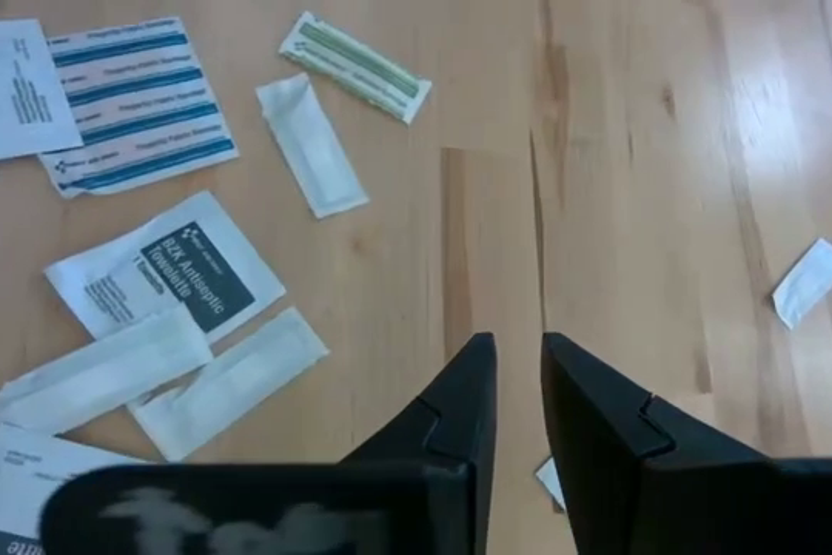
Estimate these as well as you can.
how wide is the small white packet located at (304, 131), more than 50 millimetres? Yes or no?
no
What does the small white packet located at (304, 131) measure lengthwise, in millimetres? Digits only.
59
